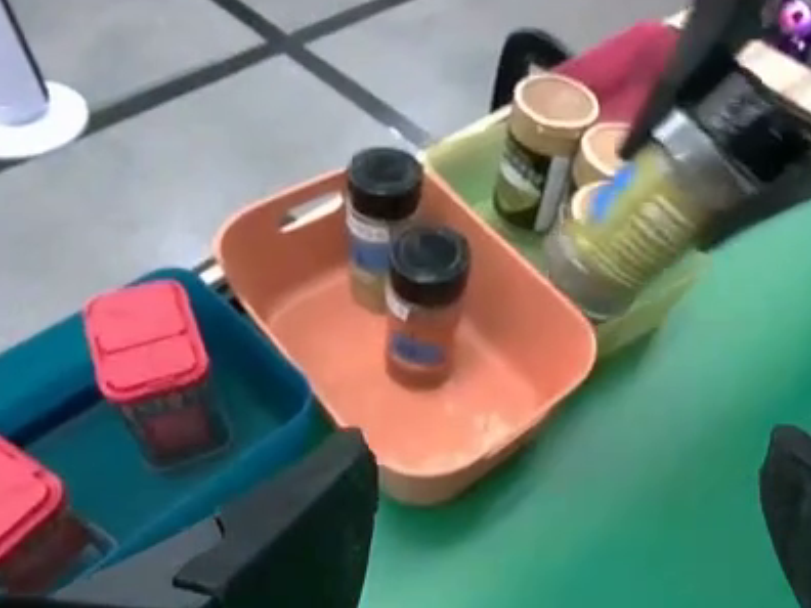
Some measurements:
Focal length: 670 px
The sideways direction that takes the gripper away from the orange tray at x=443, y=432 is right.
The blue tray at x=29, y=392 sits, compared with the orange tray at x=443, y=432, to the left in the photo.
